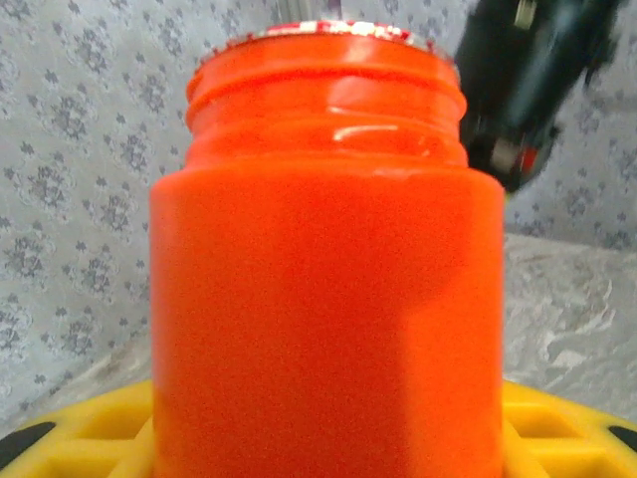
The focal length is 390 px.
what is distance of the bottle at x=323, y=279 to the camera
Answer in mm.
47 mm.

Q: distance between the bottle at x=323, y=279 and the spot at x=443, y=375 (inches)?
0.8 in.

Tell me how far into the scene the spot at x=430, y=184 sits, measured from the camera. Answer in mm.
49 mm.

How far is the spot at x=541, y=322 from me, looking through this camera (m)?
0.445 m.

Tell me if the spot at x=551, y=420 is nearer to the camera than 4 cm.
No.

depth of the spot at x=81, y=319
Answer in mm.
515 mm.

